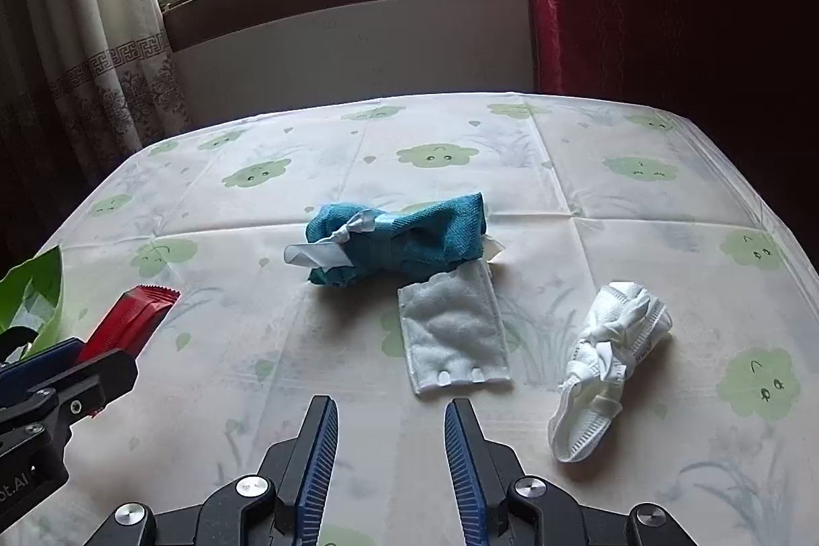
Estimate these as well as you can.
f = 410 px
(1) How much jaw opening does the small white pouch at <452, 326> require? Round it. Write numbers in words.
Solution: Five centimetres
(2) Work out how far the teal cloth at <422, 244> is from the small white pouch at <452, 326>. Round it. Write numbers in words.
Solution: Five centimetres
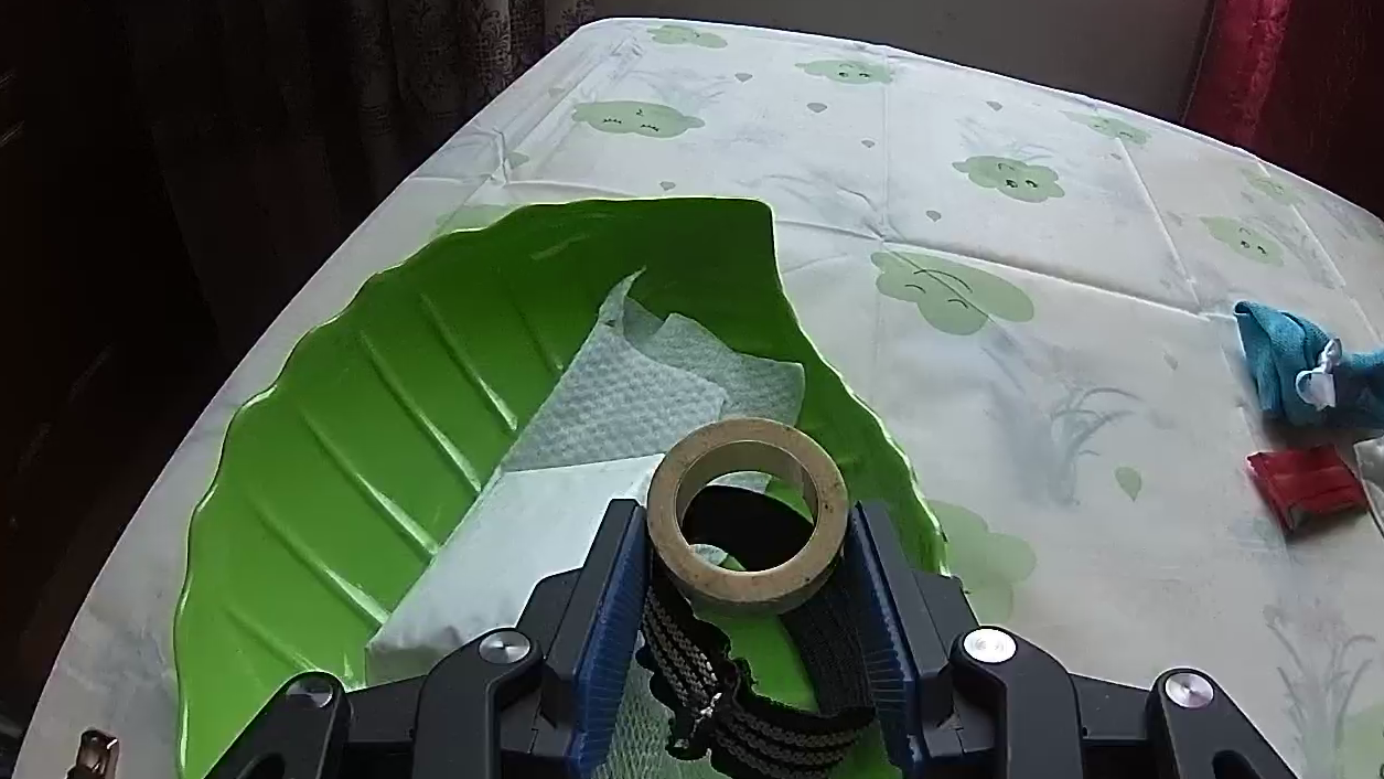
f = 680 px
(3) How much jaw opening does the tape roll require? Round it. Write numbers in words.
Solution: Four centimetres
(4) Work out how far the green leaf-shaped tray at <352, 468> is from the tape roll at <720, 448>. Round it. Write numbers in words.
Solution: Eleven centimetres
